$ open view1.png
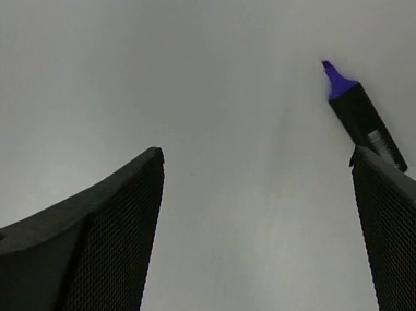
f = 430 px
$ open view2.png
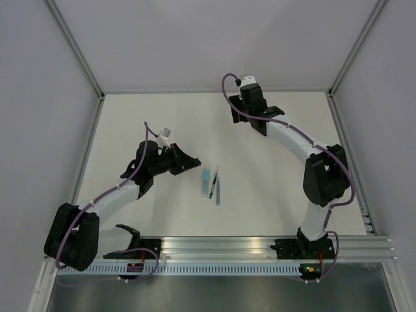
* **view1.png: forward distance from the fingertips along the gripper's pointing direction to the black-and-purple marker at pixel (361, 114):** 4.4 in.
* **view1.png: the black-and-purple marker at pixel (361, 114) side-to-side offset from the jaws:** 3.0 in right.
